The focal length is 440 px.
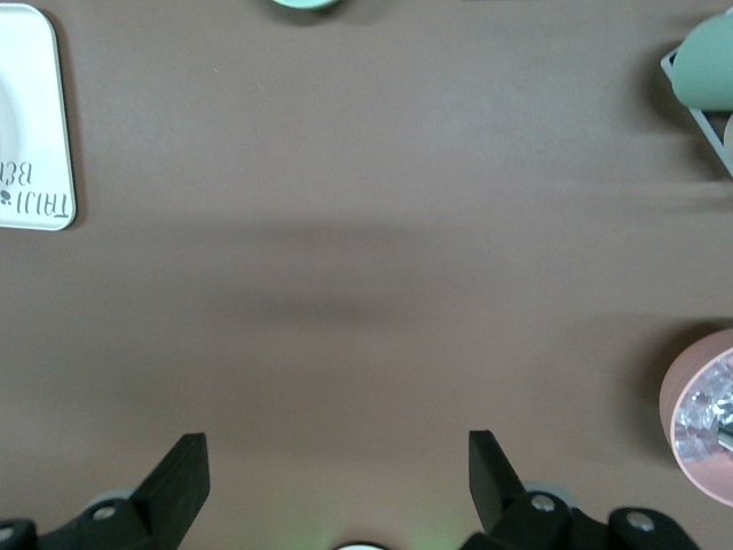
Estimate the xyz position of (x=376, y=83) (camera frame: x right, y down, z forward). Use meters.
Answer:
(0.008, -0.216, 0.492)

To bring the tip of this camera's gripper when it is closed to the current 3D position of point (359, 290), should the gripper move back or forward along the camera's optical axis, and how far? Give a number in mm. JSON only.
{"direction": "forward", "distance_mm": 387}

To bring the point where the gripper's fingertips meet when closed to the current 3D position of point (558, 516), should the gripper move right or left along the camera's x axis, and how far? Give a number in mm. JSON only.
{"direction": "right", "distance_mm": 54}

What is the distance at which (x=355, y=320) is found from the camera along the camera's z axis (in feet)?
1.840

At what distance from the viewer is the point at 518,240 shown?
1.677 feet

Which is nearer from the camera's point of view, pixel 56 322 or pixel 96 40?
pixel 96 40

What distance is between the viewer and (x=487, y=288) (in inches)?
20.83

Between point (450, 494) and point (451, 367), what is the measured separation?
0.615 feet

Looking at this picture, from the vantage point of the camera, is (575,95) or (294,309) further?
(294,309)

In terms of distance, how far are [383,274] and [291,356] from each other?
167 millimetres

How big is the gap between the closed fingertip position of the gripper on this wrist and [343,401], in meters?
0.440

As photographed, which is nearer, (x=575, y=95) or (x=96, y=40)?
(x=575, y=95)

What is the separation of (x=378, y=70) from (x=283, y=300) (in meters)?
0.296

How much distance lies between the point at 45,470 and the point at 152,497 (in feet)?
2.541

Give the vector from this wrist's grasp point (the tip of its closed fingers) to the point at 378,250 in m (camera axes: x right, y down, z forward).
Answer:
(0.022, -0.092, 0.373)

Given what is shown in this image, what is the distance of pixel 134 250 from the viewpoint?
0.580 metres

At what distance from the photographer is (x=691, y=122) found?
45.9 centimetres

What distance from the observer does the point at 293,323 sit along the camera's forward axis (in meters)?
0.574

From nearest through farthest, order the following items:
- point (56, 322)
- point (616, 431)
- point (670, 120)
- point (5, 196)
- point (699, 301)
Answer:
point (670, 120), point (699, 301), point (616, 431), point (5, 196), point (56, 322)

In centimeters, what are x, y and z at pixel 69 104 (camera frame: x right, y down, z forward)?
(-37.3, -21.4, 54.6)

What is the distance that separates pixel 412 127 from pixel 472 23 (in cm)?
12.2

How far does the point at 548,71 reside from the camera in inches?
18.37

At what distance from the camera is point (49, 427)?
26.34 inches

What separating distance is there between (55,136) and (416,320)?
509 mm

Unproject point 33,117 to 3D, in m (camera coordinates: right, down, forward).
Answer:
(-0.421, -0.200, 0.551)

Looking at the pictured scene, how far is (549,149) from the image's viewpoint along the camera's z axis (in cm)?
48.4

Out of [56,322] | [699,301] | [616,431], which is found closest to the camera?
[699,301]
